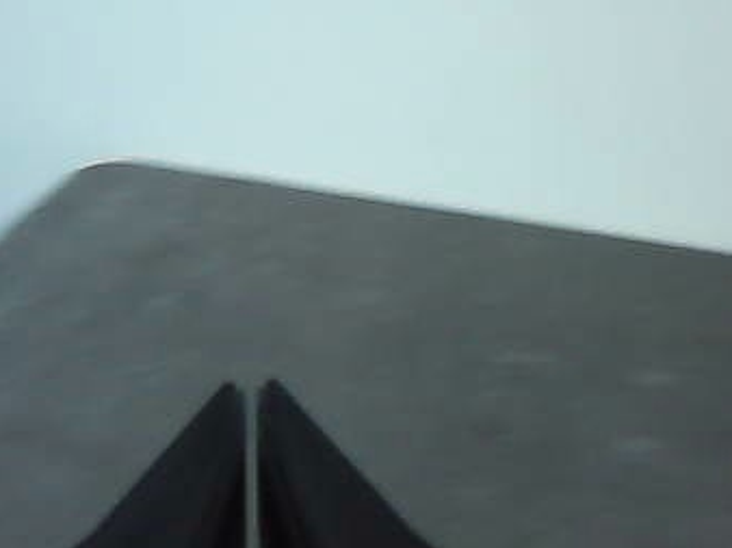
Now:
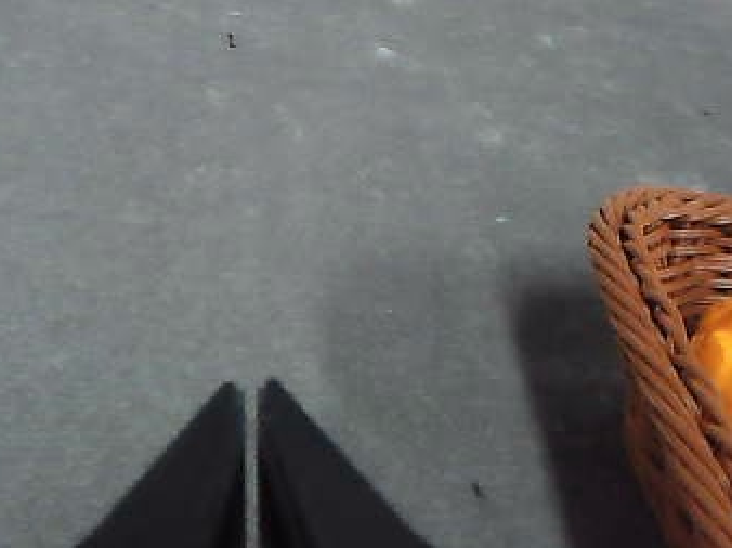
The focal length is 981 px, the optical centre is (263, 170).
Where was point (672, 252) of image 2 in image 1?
out of view
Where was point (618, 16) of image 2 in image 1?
out of view
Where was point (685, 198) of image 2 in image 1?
out of view
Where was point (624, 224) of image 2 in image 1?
out of view
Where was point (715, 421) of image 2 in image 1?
out of view
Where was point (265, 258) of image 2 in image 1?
out of view
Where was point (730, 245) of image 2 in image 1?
out of view
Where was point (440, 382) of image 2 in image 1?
out of view
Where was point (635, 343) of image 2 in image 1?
out of view
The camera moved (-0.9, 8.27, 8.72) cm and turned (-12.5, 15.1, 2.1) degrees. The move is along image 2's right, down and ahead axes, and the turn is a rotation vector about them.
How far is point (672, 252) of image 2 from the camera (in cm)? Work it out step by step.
In image 1: out of view, so can't triangulate
Depth ~ 29.4 cm
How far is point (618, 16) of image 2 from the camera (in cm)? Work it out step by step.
In image 1: out of view, so can't triangulate
Depth ~ 59.0 cm
